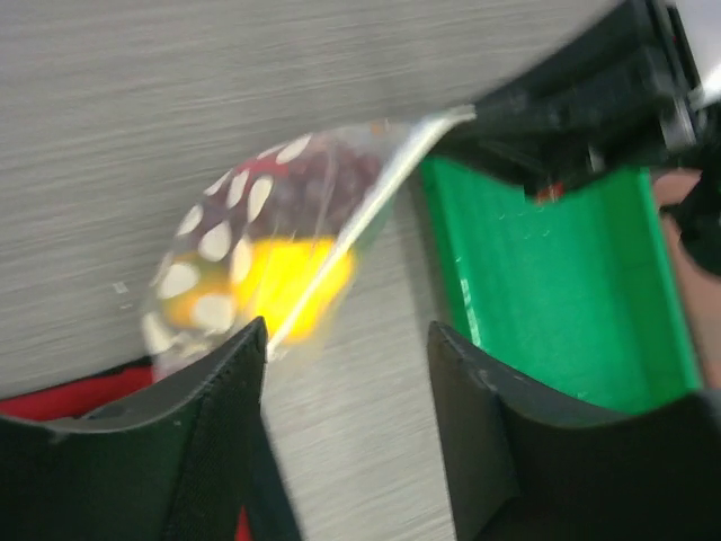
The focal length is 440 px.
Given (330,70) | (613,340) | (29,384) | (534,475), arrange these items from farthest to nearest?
(613,340)
(330,70)
(29,384)
(534,475)

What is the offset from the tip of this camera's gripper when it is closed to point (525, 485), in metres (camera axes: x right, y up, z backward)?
(0.028, -0.014, 0.082)

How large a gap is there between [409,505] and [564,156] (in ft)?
1.177

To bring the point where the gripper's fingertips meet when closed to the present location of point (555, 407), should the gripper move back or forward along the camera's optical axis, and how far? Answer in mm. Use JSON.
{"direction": "back", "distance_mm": 75}

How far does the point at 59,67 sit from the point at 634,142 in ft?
1.535

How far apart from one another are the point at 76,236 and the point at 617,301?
1.881 ft

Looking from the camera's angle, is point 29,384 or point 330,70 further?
point 330,70

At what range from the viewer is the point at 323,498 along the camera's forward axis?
1.364 feet

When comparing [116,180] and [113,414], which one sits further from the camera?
[116,180]

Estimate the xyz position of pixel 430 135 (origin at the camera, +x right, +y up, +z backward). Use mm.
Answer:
(36, 72, -232)

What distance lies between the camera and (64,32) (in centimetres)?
40.4

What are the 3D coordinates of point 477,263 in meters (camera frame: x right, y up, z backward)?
(0.125, 0.010, -0.479)

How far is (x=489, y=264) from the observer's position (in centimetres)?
48.3

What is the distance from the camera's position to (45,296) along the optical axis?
0.378 meters

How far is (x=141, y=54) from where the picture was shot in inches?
16.50

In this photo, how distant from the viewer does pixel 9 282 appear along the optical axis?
372 millimetres

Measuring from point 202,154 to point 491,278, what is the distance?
0.323 m

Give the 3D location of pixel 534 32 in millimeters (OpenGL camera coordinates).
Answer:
(212, 295, -536)

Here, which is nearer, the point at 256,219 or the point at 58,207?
the point at 256,219

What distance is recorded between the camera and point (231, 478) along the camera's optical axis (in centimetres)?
10.2

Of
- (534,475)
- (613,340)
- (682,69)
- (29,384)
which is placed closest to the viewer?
(534,475)

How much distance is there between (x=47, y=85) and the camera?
39.6 centimetres

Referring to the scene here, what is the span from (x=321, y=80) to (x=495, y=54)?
21.5cm

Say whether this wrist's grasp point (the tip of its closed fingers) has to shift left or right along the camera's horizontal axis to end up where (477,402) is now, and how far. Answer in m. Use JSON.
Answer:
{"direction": "right", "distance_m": 0.027}

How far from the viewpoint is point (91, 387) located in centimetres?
35.6

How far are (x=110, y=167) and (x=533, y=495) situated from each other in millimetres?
442

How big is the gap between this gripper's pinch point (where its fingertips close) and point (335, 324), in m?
0.290
